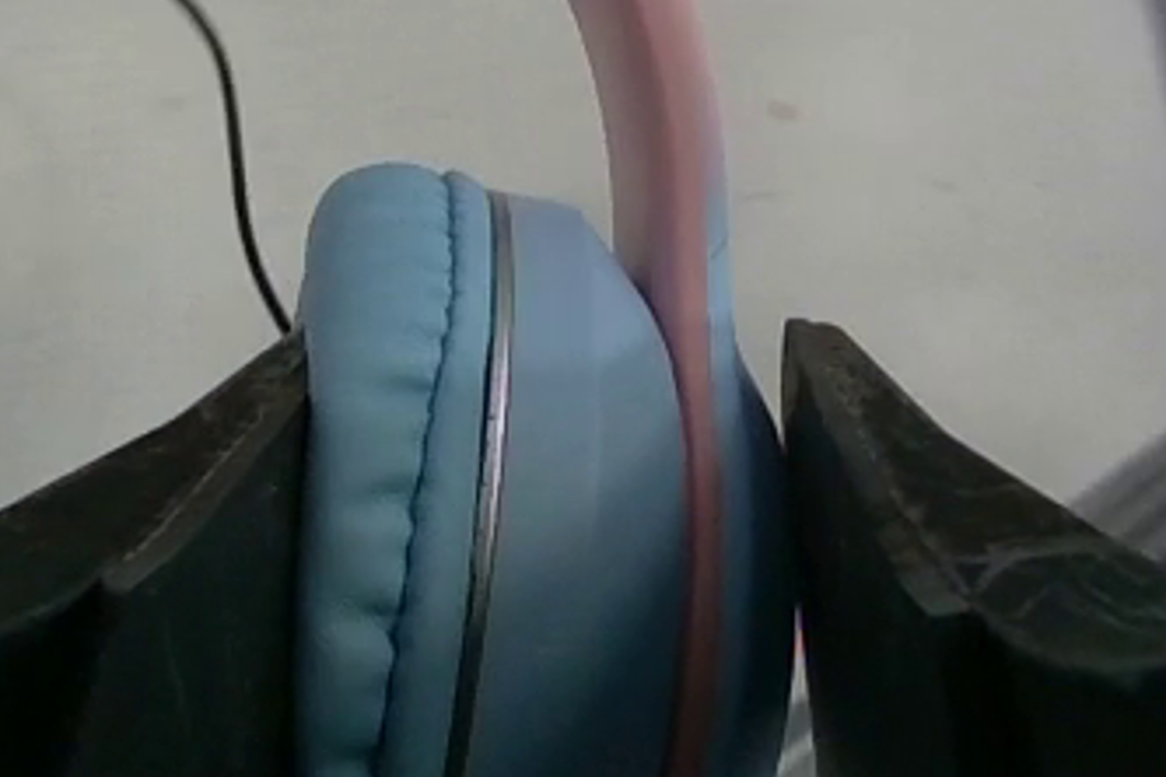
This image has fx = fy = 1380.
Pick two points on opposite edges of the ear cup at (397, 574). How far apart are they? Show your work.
Physical size ≈ 1.3 cm
Edge pixels: (301, 573), (466, 575)
Apparent size = √((466 - 301)² + (575 - 573)²) = 165 px
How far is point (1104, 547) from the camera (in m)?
0.08
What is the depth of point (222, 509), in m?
0.09
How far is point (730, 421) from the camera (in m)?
0.13
